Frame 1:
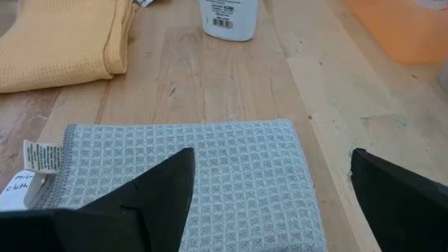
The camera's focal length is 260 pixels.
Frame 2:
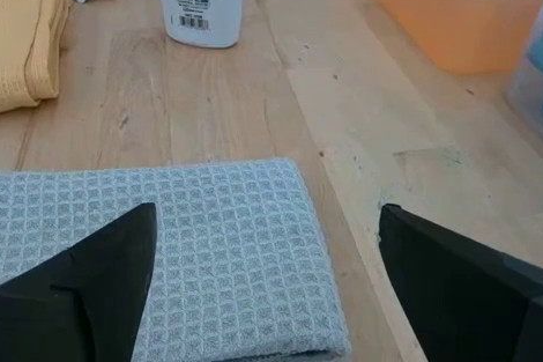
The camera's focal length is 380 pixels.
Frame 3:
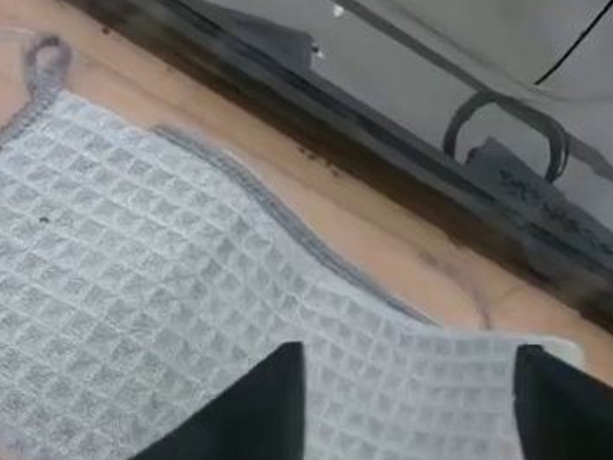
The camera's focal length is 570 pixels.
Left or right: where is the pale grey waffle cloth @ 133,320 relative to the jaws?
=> Left, no doubt.
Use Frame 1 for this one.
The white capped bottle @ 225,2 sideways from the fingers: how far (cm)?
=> Around 3.9 cm to the left.
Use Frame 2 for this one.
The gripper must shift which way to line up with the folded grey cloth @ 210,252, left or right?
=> Left, I think.
